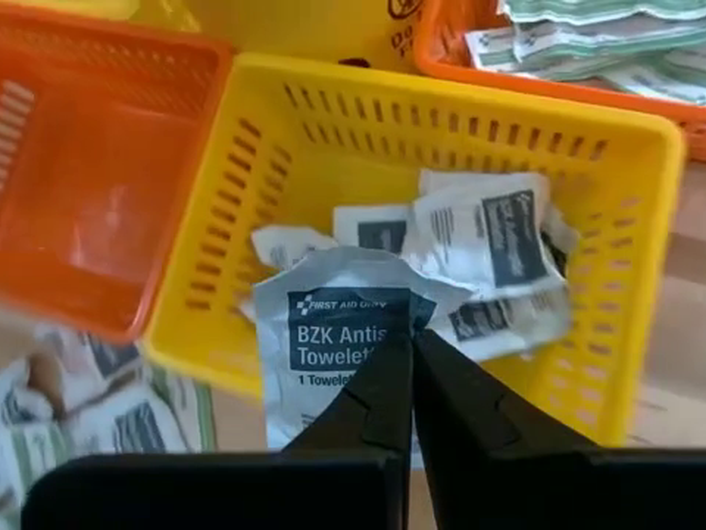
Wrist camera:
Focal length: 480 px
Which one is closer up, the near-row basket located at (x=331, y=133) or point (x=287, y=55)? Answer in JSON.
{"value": "point (x=287, y=55)"}
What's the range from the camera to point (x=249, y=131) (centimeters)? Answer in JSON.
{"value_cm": 18.4}
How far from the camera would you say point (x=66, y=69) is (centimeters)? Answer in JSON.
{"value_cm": 22.9}
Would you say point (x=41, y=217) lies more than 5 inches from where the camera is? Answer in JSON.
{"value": true}
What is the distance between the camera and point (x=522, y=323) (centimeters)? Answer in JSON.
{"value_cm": 17.0}
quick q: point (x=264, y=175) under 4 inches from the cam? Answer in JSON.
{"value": false}
